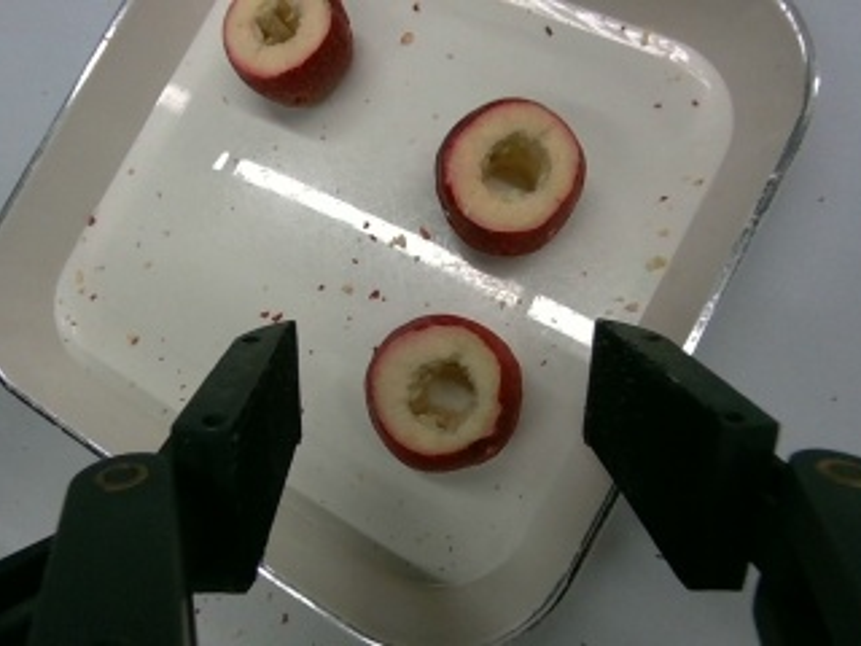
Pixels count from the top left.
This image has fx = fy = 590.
If a divider is placed between the cored hawthorn slice at (x=286, y=36) and the apple slice at (x=445, y=372), on which side of it in the image does the apple slice at (x=445, y=372) end up, left or right? Right.
Told to pick the object farther left in the photo, which should the robot choose: the apple slice at (x=445, y=372) or the cored hawthorn slice at (x=286, y=36)? The cored hawthorn slice.
If the right half of the photo were blacked out, could you still see the part of the shallow white tray at (x=216, y=211)? Yes.
Reading the photo row by row from the bottom, which of the cored hawthorn slice at (x=286, y=36) or the apple slice at (x=445, y=372) would you reach first? The apple slice.
